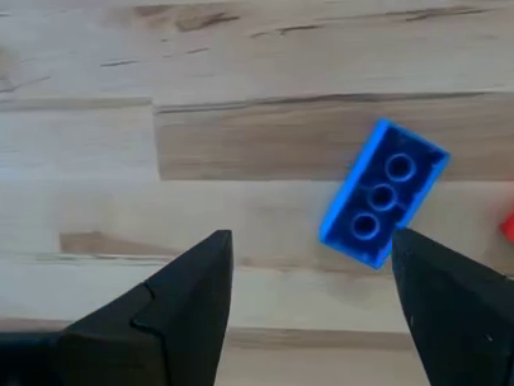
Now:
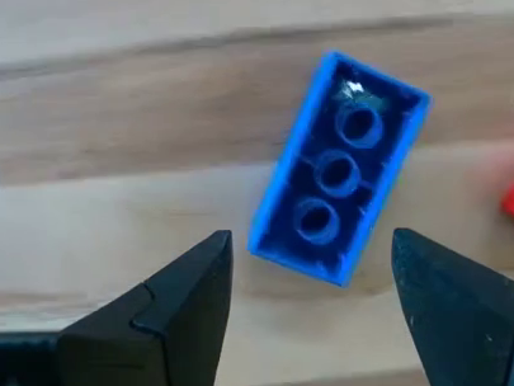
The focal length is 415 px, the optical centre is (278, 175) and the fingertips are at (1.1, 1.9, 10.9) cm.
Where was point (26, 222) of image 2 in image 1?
[177, 204]
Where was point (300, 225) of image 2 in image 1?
[354, 228]
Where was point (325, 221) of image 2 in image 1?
[371, 227]
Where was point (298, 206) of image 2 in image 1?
[354, 216]
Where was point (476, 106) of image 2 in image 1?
[490, 156]
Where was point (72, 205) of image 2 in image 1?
[207, 196]
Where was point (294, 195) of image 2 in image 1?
[352, 208]
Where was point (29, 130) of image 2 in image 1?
[184, 146]
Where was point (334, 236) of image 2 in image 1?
[376, 237]
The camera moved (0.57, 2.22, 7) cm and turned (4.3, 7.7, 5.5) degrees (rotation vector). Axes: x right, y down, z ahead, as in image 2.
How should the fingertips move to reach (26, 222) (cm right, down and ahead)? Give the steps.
In image 1: (177, 204)
Lens distortion: small
Corrected for the turn = (177, 204) rotated by (-4.3, -7.7, -5.5) degrees = (119, 250)
Parallax in x = 119 - 26 = 93 px
Pixels from centre = 119 - 278 = -159 px
Depth = (focal length × move right - pixels from centre × move ahead) / parallax = (415 × 0.57 - (-159) × 7) / 93 = (236.55 - (-1113)) / 93 = 1349.55 / 93 = 14.5 cm
Right of the camera = (x - centre x) × depth / focal length = (26 - 278) × 14.5 / 415 = -8.8 cm
Down from the camera = (y - centre y) × depth / focal length = (222 - 175) × 14.5 / 415 = 1.6 cm
Offset = (right, down, depth) - fingertips = (-8.8, 1.6, 14.5) - (1.1, 1.9, 10.9) = (-9.9, -0.3, 3.6) cm
Between the fingers? no
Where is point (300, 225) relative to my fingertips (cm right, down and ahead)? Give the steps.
In image 1: (354, 228)
Lens distortion: small
Corrected for the turn = (354, 228) rotated by (-4.3, -7.7, -5.5) degrees = (304, 254)
Parallax in y = 254 - 225 = 29 px
Pixels from centre = 254 - 175 = 79 px
Depth = (focal length × move down - pixels from centre × move ahead) / parallax = (415 × 2.22 - 79 × 7) / 29 = (921.3 - 553) / 29 = 368.3 / 29 = 12.7 cm
Right of the camera = (x - centre x) × depth / focal length = (300 - 278) × 12.7 / 415 = 0.7 cm
Down from the camera = (y - centre y) × depth / focal length = (225 - 175) × 12.7 / 415 = 1.5 cm
Offset = (right, down, depth) - fingertips = (0.7, 1.5, 12.7) - (1.1, 1.9, 10.9) = (-0.4, -0.4, 1.8) cm
Between the fingers? no
